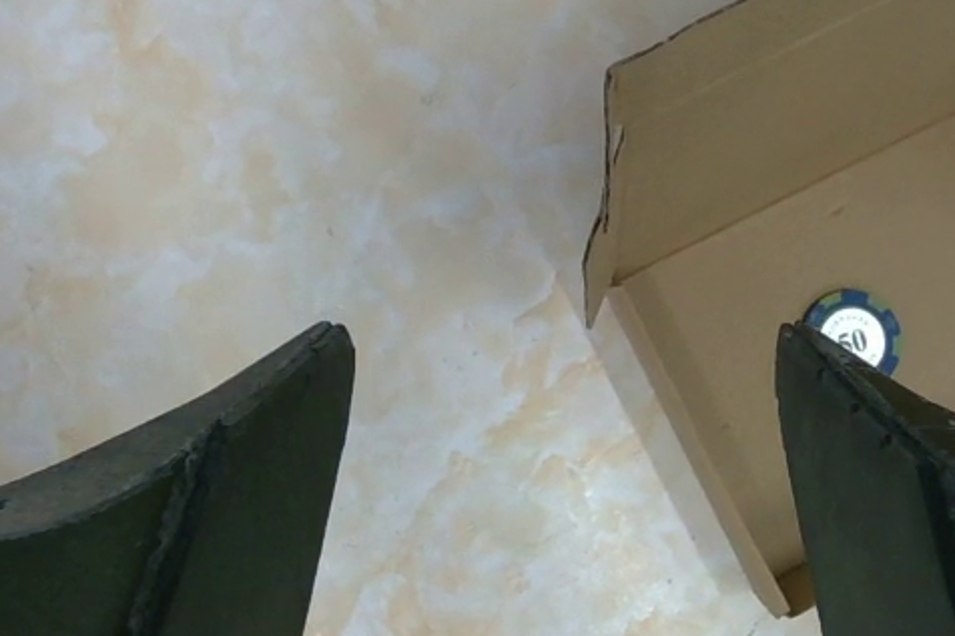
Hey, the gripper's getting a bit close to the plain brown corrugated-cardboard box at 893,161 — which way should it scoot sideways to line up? right
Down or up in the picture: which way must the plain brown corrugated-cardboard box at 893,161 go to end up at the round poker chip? down
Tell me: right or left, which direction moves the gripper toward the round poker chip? right
